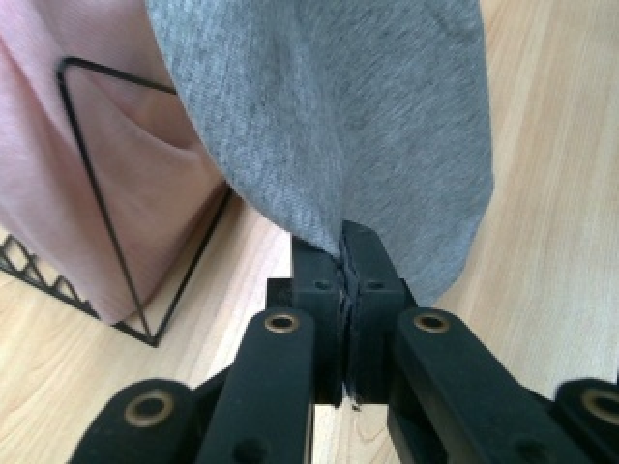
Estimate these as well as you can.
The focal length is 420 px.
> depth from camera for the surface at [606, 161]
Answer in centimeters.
Somewhere near 30.3 centimeters.
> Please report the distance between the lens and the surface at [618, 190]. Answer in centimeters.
I'd estimate 29.6 centimeters.
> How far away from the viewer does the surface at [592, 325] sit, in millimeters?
Estimated at 269 millimeters.
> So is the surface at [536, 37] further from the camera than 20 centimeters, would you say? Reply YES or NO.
YES
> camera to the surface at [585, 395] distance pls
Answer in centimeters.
Depth: 5.7 centimeters.
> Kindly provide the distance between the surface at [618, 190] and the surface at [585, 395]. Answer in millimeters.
Around 299 millimeters, point to point.
